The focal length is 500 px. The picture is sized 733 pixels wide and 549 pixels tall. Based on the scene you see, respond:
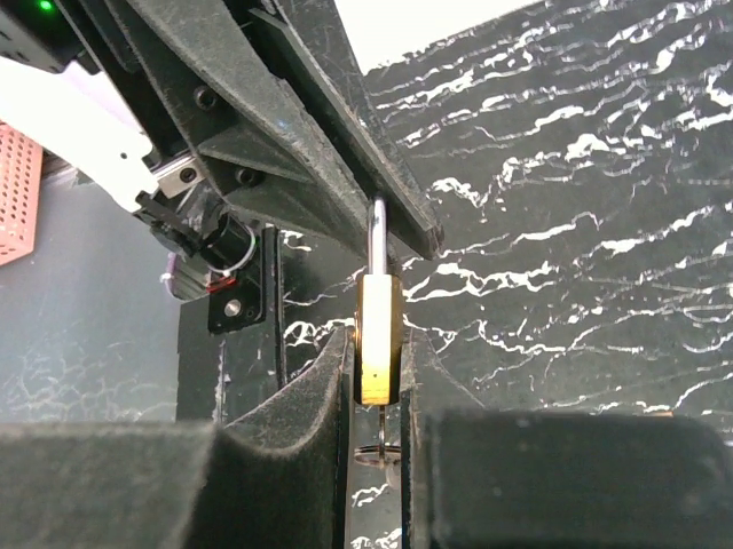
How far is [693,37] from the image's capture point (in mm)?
511

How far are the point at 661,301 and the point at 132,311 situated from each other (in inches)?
23.23

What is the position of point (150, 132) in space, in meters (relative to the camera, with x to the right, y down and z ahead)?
(-0.072, -0.048, 0.172)

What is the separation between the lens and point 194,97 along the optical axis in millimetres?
153

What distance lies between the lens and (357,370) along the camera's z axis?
0.348 feet

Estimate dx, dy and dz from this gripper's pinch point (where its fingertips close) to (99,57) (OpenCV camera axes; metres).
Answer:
(-0.083, -0.083, 0.003)

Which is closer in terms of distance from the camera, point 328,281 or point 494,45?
point 328,281

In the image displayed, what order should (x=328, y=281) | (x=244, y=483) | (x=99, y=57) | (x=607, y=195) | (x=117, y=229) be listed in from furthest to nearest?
(x=117, y=229) > (x=328, y=281) > (x=607, y=195) > (x=99, y=57) > (x=244, y=483)

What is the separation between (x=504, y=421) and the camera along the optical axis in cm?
3.3

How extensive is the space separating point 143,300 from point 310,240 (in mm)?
232

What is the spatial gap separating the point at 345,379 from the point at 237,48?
0.289ft

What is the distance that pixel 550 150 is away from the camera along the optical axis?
513 mm

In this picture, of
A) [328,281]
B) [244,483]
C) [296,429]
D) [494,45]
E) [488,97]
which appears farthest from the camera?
[494,45]

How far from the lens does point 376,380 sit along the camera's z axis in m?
0.115

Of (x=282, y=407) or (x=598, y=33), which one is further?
(x=598, y=33)

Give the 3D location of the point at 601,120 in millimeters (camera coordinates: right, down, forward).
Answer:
(249, -163, 507)

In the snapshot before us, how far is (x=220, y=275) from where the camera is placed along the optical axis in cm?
59.2

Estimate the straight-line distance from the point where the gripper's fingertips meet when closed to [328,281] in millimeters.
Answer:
396

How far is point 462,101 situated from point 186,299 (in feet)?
1.339

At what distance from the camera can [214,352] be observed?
556 mm

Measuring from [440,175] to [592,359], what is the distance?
261mm

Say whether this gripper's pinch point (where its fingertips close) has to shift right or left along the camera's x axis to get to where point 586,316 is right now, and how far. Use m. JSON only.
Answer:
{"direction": "right", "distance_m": 0.187}

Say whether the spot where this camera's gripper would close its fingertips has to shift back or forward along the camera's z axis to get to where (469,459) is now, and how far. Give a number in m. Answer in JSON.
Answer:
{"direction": "back", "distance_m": 0.118}

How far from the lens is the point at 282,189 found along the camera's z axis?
0.566 ft

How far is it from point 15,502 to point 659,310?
1.483 feet

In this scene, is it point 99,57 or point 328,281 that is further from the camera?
point 328,281

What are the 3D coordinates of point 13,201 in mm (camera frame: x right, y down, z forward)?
(-522, -108, 778)
